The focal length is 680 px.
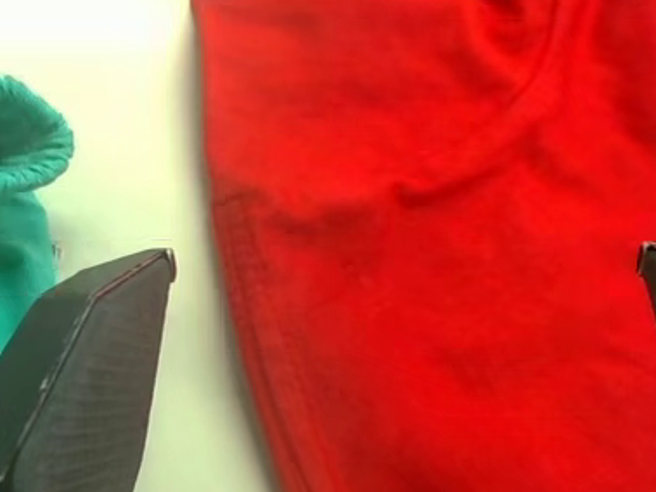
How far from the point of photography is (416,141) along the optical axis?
180 mm

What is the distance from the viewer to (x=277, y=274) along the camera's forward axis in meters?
0.151

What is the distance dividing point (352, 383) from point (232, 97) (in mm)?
81

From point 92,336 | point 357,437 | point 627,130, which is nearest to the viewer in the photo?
point 92,336

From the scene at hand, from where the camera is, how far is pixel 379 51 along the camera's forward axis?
0.619ft

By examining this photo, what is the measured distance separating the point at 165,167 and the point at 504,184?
0.291 feet

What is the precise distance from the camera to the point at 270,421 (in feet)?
0.451

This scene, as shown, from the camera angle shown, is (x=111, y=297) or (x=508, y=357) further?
(x=508, y=357)

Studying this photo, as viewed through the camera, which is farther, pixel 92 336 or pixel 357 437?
pixel 357 437

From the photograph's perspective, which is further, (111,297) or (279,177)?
(279,177)

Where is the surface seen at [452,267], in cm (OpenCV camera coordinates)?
(3.0, 0.5, 16.5)

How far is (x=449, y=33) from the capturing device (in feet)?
0.647

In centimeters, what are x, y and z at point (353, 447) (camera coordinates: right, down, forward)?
(0.5, 3.9, 13.6)

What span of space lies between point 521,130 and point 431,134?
2.7 cm

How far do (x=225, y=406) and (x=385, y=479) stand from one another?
35 millimetres

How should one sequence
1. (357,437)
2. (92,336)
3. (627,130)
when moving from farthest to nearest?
(627,130) > (357,437) > (92,336)

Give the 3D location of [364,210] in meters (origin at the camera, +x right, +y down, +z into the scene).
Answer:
(0.009, -0.008, 0.161)

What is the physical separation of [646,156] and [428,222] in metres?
0.073

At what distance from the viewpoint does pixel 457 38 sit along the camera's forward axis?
19.7cm

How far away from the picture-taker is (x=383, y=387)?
144mm

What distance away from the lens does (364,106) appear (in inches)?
7.13

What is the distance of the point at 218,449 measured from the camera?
0.449 ft
